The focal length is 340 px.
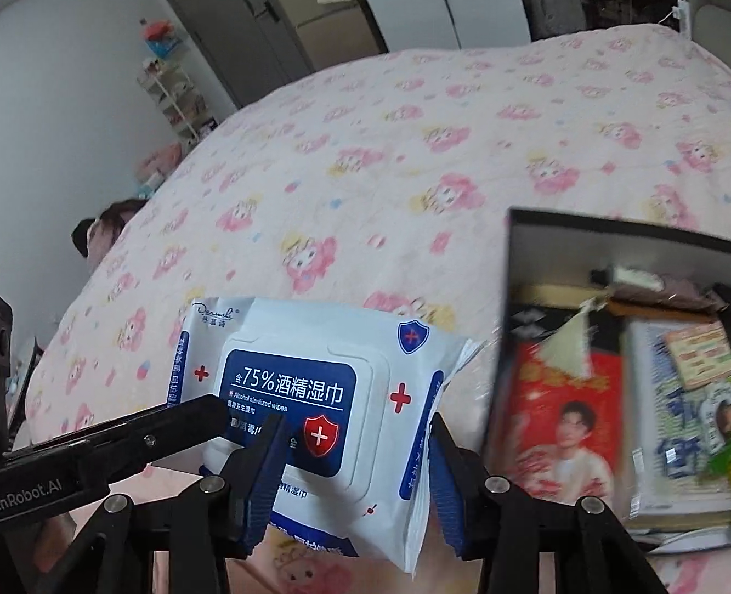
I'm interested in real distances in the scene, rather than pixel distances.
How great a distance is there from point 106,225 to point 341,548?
1.38 meters

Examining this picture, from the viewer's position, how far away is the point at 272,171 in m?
0.62

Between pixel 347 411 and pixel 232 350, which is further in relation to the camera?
pixel 232 350

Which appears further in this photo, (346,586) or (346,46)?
(346,46)

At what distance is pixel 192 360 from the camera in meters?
0.15

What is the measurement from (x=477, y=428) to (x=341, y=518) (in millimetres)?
170

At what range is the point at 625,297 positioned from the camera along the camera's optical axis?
221 millimetres

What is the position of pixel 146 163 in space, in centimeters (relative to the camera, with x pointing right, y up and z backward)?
(-146.0, 95.3, -181.0)

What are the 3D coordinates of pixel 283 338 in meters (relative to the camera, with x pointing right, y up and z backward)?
(-0.035, -0.018, -0.141)

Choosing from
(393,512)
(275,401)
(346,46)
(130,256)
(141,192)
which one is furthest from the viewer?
(141,192)

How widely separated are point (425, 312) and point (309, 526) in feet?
0.79

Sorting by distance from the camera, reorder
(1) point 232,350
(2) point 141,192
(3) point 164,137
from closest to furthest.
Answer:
(1) point 232,350
(2) point 141,192
(3) point 164,137

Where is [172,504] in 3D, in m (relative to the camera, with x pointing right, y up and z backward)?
(-0.046, -0.049, -0.059)

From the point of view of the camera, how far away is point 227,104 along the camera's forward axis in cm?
240.7

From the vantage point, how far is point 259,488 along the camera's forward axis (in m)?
0.07

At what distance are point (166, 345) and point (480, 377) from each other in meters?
0.41

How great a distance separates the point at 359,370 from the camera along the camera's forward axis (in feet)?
0.39

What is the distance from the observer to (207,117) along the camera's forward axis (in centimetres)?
215.1

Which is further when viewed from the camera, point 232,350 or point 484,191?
point 484,191

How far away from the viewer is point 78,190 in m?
1.49

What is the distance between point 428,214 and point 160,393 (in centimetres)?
41.6

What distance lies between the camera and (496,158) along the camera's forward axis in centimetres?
43.9

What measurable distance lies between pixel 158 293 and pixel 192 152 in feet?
2.60
